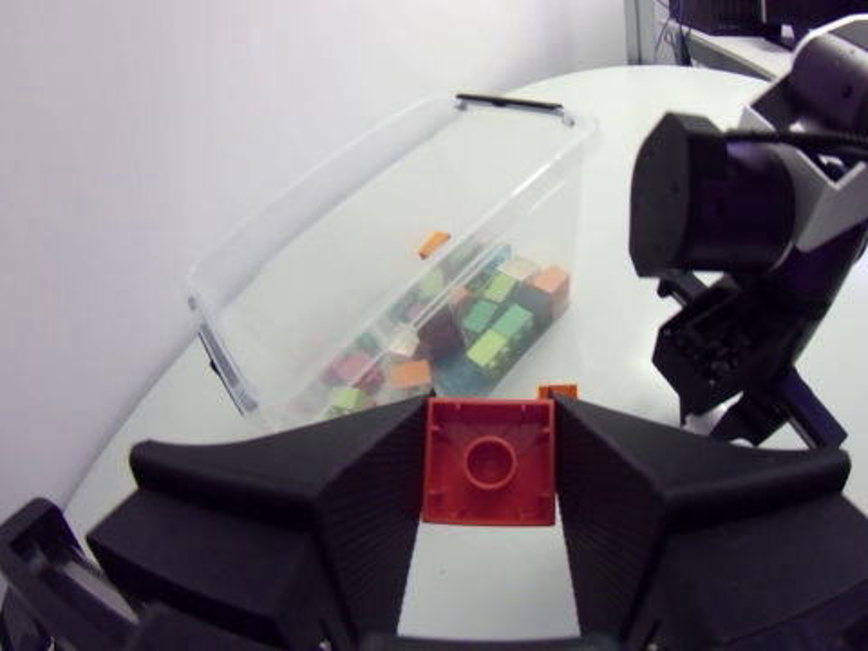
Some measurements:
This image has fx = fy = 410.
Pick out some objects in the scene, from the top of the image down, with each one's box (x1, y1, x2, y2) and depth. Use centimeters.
- clear plastic bin: [188, 96, 595, 430], 39.0 cm
- green block: [443, 241, 483, 273], 20.0 cm
- orange block: [530, 266, 570, 295], 32.9 cm
- green block: [418, 268, 445, 298], 19.0 cm
- green block: [483, 273, 515, 304], 26.8 cm
- green block: [461, 300, 497, 335], 26.3 cm
- green block: [492, 304, 533, 342], 31.3 cm
- dark red block: [418, 306, 465, 360], 23.8 cm
- green block: [467, 331, 508, 373], 29.6 cm
- orange block: [389, 360, 432, 391], 23.3 cm
- green block: [331, 387, 367, 412], 19.7 cm

